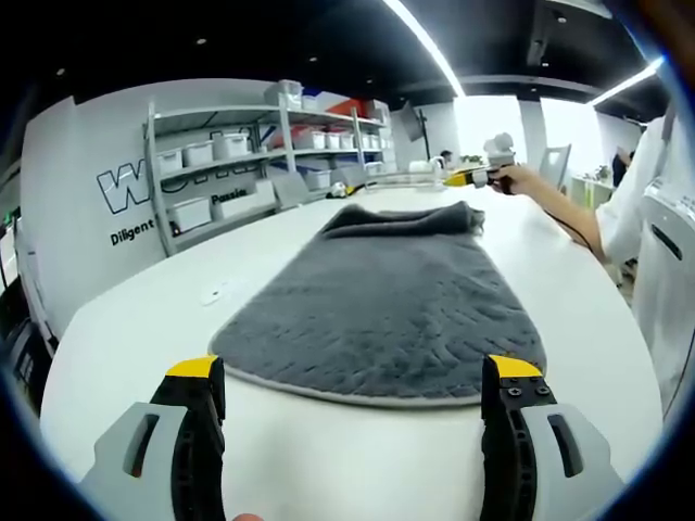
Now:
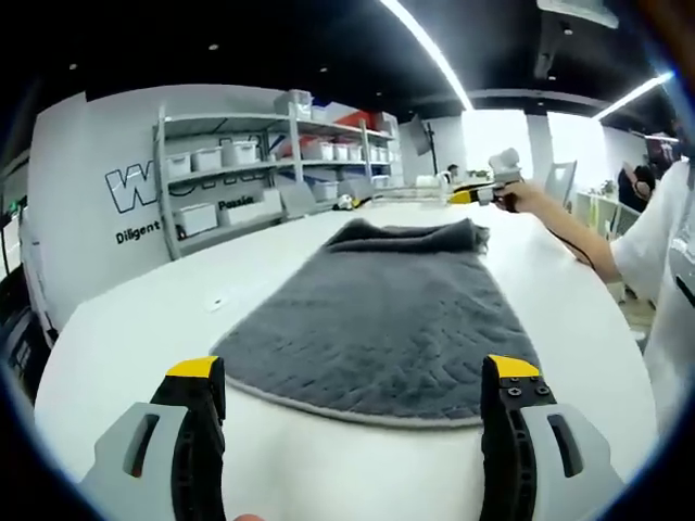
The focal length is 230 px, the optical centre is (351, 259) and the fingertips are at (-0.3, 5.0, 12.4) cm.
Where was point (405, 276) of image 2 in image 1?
[402, 259]
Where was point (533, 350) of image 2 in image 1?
[534, 327]
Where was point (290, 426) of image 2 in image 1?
[293, 412]
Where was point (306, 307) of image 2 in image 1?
[303, 294]
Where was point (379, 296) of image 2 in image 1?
[376, 280]
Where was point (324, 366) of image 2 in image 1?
[324, 351]
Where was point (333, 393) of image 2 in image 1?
[335, 377]
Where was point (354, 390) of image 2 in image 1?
[357, 372]
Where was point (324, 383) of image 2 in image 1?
[325, 367]
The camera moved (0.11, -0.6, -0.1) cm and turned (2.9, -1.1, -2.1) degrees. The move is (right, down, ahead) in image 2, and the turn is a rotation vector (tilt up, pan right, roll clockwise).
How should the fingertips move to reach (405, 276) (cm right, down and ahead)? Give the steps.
In image 1: (402, 259)
Lens distortion: small
With the camera's turn undone = (402, 259) rotated by (-2.9, 1.1, 2.1) degrees = (406, 273)
Shift in y = 273 − 276 = -3 px, too small to triangulate
Depth ≈ 34.6 cm
Right of the camera ≈ 8.3 cm
Down from the camera ≈ 2.6 cm
From the fingertips = (right, down, depth) − fingertips = (8.3, 2.6, 34.6) − (-0.3, 5.0, 12.4) = (8.6, -2.4, 22.2) cm
Would closing now pinch that exact spot? no
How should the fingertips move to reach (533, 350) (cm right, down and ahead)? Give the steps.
In image 1: (534, 327)
Lens distortion: too large to triangulate
Depth ≈ 14.9 cm
Right of the camera ≈ 16.8 cm
Down from the camera ≈ 8.4 cm
From the fingertips = (right, down, depth) − fingertips = (16.8, 8.4, 14.9) − (-0.3, 5.0, 12.4) = (17.1, 3.4, 2.5) cm
Would closing now pinch that exact spot? no
